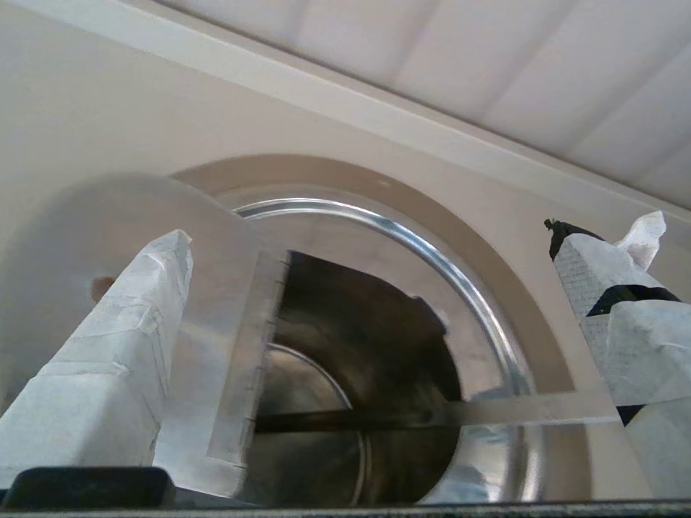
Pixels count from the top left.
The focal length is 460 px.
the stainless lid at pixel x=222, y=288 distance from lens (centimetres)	24
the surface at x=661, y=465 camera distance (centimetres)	8
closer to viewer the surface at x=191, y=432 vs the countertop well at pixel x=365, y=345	surface at x=191, y=432
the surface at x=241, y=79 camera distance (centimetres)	31
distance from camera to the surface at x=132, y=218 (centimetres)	24
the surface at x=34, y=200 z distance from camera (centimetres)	24
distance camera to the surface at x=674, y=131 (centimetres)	37
